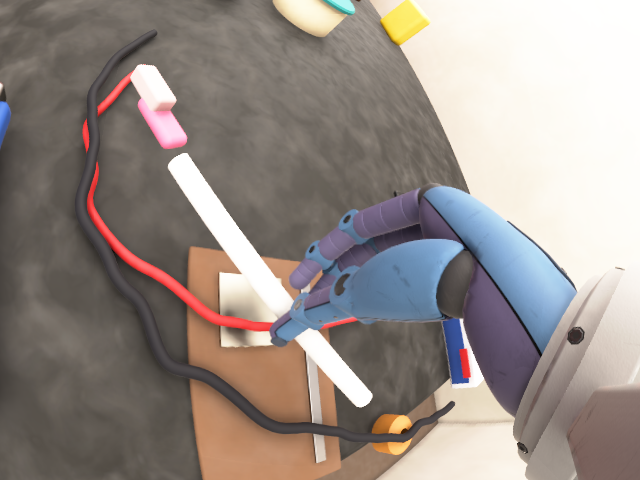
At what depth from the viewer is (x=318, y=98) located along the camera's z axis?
414 mm

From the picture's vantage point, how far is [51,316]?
5.11 inches

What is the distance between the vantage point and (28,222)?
13.2 cm

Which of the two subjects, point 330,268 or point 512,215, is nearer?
point 330,268

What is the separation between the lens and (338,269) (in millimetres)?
194

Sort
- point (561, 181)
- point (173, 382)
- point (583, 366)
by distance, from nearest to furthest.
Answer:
point (583, 366) < point (173, 382) < point (561, 181)

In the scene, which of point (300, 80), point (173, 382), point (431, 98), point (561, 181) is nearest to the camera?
point (173, 382)

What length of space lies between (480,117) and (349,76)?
1270 mm

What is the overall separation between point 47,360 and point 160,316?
0.313 ft

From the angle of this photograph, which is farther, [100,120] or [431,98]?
[431,98]

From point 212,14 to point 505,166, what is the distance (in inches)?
59.40

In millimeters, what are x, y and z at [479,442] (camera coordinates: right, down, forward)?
(845, 1072, 1096)

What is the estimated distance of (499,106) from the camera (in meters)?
1.280

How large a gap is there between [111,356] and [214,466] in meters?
0.112

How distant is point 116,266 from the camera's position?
0.161 metres

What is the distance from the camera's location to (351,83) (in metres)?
0.512

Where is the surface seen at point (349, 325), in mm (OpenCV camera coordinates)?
(32, 94, 305)

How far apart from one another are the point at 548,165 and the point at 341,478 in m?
1.784

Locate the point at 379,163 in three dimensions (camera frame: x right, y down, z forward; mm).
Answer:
(100, -128, 465)

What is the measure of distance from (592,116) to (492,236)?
5.434 feet

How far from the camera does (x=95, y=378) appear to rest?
138 millimetres

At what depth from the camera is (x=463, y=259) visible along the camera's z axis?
81 mm
